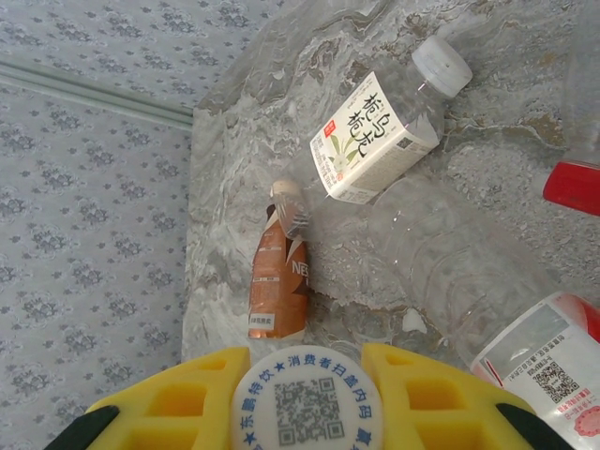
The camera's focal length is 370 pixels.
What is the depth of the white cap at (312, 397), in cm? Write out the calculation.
Real span ≈ 2.7 cm
Edge pixels: (233, 397), (380, 397)
Apparent span = 380 - 233 = 147 px
Depth = focal length · real span / apparent span = 370 · 2.7 / 147 = 6.8 cm
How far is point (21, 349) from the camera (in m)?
0.59
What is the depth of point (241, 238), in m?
0.52
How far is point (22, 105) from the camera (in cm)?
64.7
